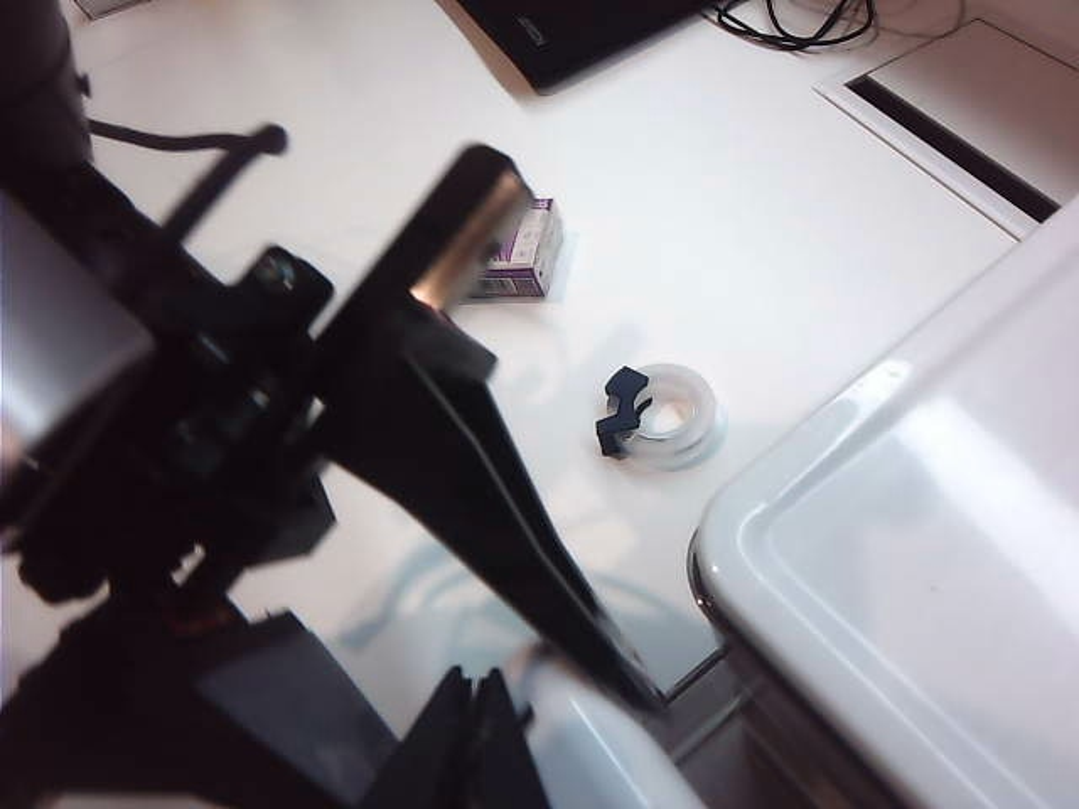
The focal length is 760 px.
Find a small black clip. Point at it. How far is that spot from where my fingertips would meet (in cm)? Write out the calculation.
Where the fingertips would meet: at (477, 700), depth ~ 9.6 cm
Small black clip: at (628, 383), depth ~ 35.3 cm
Forward = object depth - fingertip depth = 35.3 - 9.6 = 25.7 cm
Right of the fingertips ~ 4.5 cm
Down from the fingertips ~ -4.6 cm
Distance = sqrt(forward**2 + right**2 + down**2) = sqrt(25.7**2 + 4.5**2 + (-4.6)**2) = 26.5 cm
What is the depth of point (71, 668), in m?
0.13
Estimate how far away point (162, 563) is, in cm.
15.4
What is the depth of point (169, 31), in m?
0.77
